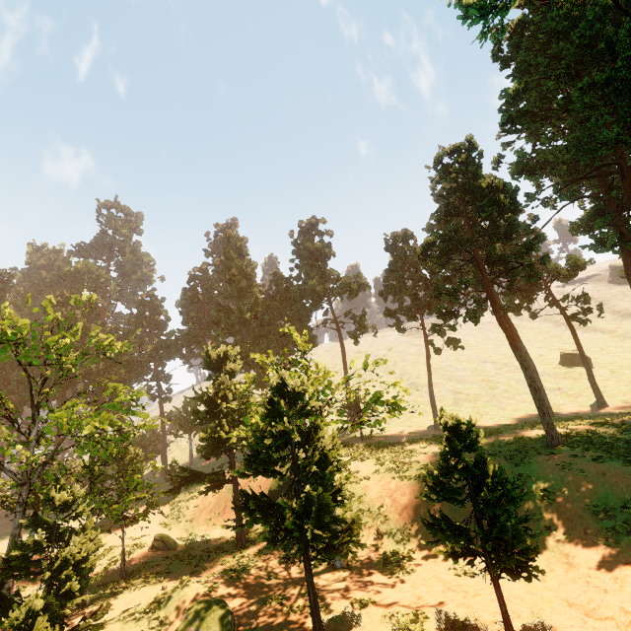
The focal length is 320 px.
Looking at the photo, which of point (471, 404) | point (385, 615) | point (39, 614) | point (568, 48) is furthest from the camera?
point (471, 404)

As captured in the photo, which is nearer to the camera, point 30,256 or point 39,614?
point 39,614

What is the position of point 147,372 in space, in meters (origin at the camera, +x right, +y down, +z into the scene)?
(-27.94, 9.42, 52.44)

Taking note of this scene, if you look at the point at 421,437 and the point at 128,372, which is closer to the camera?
the point at 421,437

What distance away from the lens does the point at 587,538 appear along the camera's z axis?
1250 centimetres

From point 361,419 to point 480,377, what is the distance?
4331cm

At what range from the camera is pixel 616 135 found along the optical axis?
66.8ft

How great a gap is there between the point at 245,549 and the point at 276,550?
3649mm

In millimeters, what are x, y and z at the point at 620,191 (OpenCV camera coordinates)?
(23696, -9609, 24500)

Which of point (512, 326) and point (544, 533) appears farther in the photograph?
point (512, 326)

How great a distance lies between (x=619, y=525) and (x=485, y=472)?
770 cm

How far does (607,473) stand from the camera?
14422mm

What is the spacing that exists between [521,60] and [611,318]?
72798 millimetres

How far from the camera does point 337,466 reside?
36.3 ft

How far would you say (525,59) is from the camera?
79.9ft

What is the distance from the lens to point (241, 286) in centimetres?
4472

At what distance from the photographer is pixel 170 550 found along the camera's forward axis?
71.1 ft

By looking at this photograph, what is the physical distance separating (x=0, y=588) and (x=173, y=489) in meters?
8.27

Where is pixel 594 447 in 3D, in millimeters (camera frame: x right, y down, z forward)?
(15794, 7464, 17891)

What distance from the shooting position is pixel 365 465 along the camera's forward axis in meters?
24.0

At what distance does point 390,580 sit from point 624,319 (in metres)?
85.5

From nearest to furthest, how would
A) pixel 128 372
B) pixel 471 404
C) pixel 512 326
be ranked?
pixel 512 326 → pixel 471 404 → pixel 128 372

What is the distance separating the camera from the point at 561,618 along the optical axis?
9469 mm
